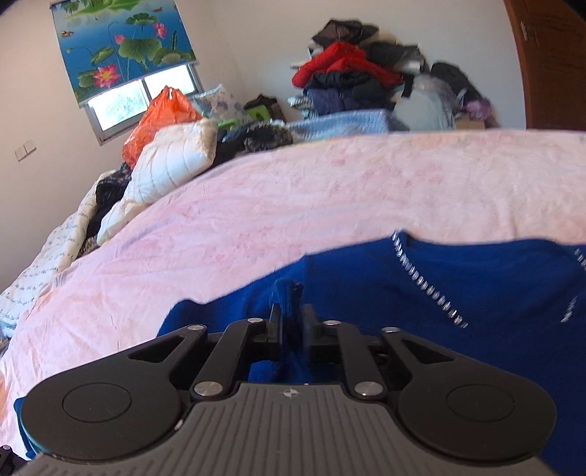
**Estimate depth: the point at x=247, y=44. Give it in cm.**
219.2

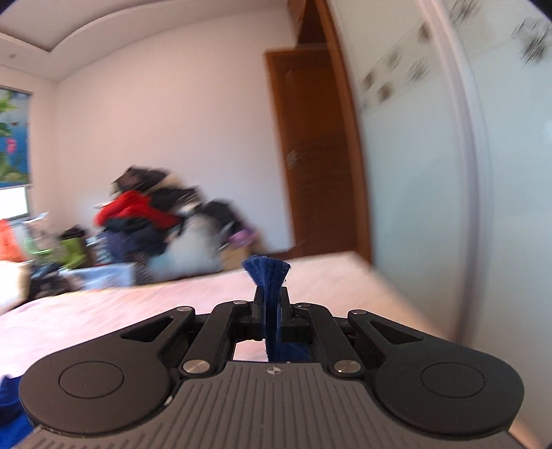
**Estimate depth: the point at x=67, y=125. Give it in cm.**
214.4

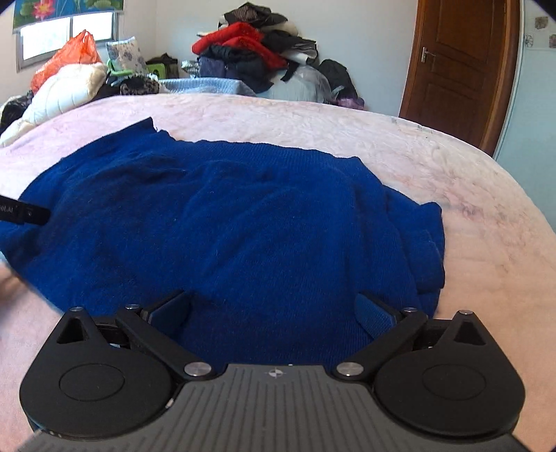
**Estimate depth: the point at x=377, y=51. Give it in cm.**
165.0

